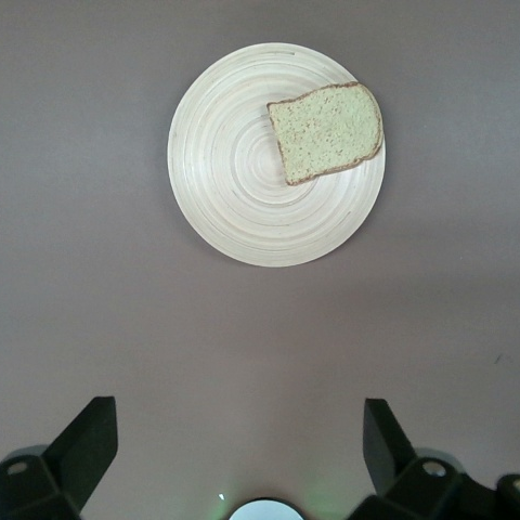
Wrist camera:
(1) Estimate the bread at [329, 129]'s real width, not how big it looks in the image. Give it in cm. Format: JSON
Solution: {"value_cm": 14.0}
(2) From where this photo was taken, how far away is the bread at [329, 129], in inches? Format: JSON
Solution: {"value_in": 22.4}
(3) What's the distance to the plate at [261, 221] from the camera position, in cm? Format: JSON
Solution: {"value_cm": 63.1}
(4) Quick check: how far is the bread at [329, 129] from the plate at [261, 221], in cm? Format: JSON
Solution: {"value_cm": 16.3}
